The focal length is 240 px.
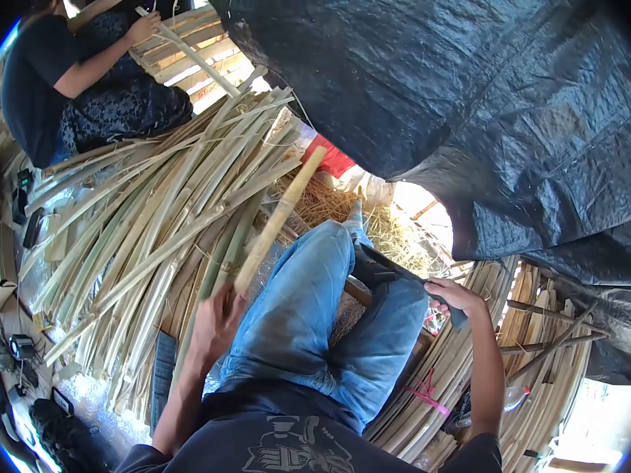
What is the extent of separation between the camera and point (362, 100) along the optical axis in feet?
1.916

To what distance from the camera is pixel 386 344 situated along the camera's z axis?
1.660 feet

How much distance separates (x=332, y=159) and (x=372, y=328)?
0.673 m

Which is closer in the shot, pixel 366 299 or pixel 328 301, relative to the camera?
pixel 328 301

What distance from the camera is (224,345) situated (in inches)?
13.63

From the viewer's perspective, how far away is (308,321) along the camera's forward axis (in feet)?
1.565

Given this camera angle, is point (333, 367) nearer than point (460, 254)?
Yes

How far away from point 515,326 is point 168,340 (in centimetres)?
115.5

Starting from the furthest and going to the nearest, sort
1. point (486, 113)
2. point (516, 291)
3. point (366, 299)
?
point (516, 291) → point (366, 299) → point (486, 113)

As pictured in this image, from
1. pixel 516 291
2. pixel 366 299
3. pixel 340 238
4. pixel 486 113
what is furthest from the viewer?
pixel 516 291

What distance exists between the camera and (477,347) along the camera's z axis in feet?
1.226

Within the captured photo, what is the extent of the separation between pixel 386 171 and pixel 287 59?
510 mm

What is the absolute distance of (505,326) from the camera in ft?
2.323

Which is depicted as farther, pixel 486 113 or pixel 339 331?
pixel 339 331

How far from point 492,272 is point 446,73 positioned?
0.615 meters

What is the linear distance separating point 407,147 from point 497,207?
1.169ft

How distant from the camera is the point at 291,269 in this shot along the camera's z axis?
0.539 meters

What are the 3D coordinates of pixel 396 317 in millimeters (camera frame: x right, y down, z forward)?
(203, 202, 556)

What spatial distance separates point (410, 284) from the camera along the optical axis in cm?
62.7

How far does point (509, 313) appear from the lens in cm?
72.7

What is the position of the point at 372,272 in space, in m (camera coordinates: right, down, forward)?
(0.176, 0.111, 0.734)

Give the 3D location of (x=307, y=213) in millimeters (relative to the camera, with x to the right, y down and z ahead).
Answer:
(-39, -109, 1128)

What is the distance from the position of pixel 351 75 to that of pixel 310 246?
469 mm
